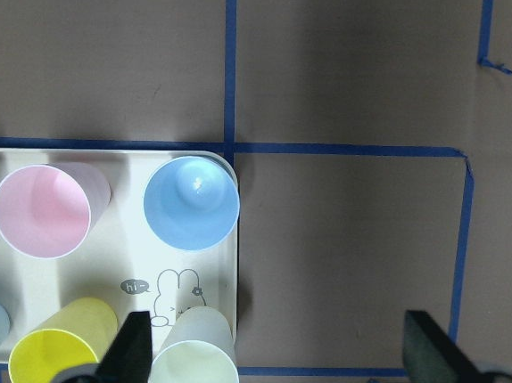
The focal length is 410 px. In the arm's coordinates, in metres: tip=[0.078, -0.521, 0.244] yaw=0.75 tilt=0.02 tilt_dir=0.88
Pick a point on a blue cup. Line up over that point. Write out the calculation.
Blue cup: at (190, 196)
Where the gripper would land: (257, 201)
Gap right in the image ~ -0.065 m
Gap up in the image ~ 0.006 m
Image right, in the arm's axes = (cos(yaw), sin(yaw)) = (cos(0.75), sin(0.75)) = (0.732, 0.682)
Image up, in the arm's axes = (-sin(yaw), cos(yaw)) = (-0.682, 0.732)
Move = gap right * image right + gap up * image up = -0.065 * (0.732, 0.682) + 0.006 * (-0.682, 0.732) = (-0.052, -0.040) m
Target = tip + move = (0.078, -0.521) + (-0.052, -0.040) = (0.026, -0.561) m
Length of the move = sqrt((-0.052)**2 + (-0.040)**2) = 0.066 m
Lined up already (within 0.02 m)? 0.066 >= 0.02, so no
